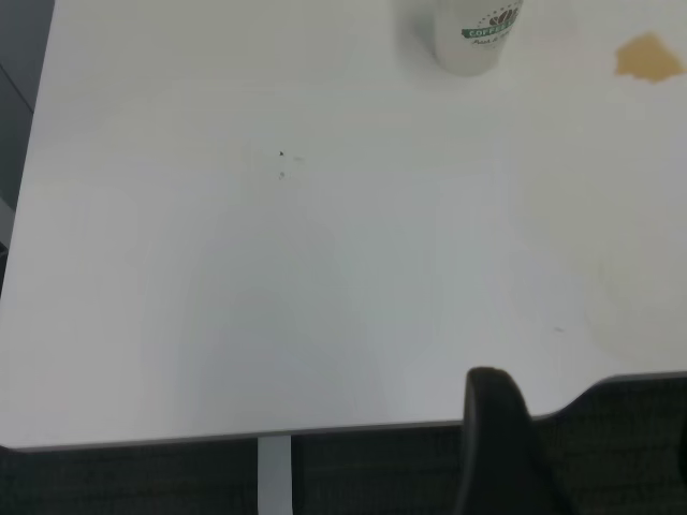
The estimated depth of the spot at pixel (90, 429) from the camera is 47.1 cm.
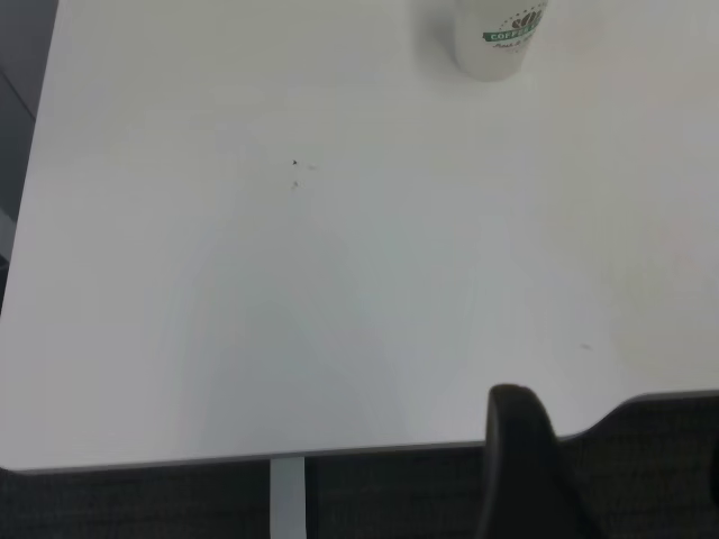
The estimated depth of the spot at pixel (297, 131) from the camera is 58.0 cm.
